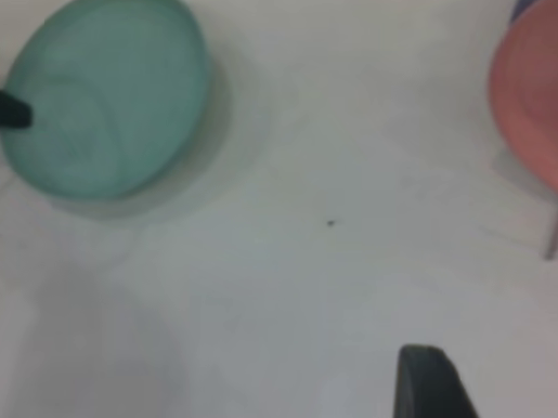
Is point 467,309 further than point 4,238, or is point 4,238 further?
point 4,238

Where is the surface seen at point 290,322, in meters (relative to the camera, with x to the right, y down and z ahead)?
(0.008, 0.080, 0.462)

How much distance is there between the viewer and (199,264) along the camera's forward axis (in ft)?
1.648

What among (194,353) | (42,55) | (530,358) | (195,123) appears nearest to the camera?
(530,358)

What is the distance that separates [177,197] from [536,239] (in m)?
0.271

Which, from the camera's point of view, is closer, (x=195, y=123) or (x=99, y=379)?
(x=99, y=379)

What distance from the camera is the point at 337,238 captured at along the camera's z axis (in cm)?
48.4

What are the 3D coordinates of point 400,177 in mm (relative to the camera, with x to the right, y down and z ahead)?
(90, -24, 497)

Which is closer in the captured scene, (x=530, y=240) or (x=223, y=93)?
(x=530, y=240)

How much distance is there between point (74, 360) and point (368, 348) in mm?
221

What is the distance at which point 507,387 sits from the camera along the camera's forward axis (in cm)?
40.7

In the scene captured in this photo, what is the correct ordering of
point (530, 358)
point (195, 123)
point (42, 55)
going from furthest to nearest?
point (42, 55)
point (195, 123)
point (530, 358)

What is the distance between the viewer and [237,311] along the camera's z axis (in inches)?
18.74

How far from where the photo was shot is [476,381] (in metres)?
0.413

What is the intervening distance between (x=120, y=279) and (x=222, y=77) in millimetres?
204

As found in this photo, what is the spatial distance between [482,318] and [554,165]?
4.27 inches

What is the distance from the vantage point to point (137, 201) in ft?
1.794

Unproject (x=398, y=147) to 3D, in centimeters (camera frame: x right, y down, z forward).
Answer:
(9.0, -4.7, 50.9)

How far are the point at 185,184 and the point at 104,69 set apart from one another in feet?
0.462

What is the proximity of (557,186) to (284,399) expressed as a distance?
0.736 ft

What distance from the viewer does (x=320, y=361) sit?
0.443 m

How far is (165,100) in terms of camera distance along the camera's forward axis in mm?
562

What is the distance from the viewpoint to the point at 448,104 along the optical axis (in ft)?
1.699
